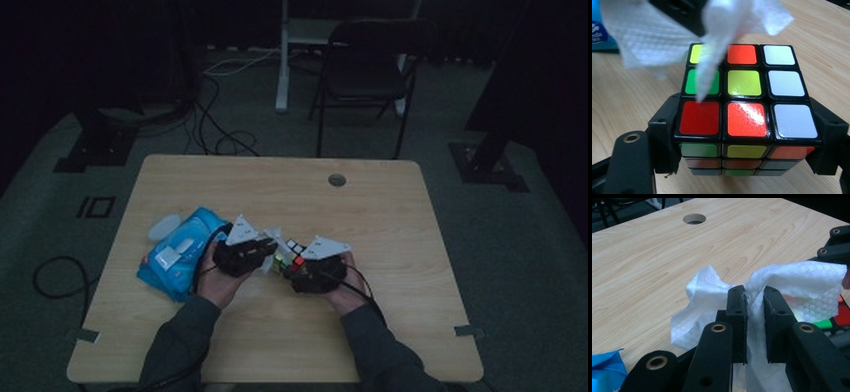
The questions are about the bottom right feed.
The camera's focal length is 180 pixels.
depth from camera for the point at (779, 214)
I need it in centimetres. Leave out the unit. 40.3
depth from camera for the wipe at pixel (799, 285)
I need it in centimetres. Leave out the unit. 9.7
depth from camera for the point at (665, 313)
I need it in centimetres. Leave out the unit. 23.0
depth from camera for the point at (661, 242)
I need it in centimetres. Leave out the unit. 33.2
depth from camera for the point at (672, 272)
I need it in centimetres. Leave out the unit. 27.9
depth from camera for the point at (665, 237)
I need it in centimetres. Leave out the unit. 34.3
What distance separates the point at (843, 232) from the camera in centimetres? Leave out the unit. 13.5
Give the depth of the point at (732, 289) relative to the camera. I need it in centimetres. Leave out the unit. 10.1
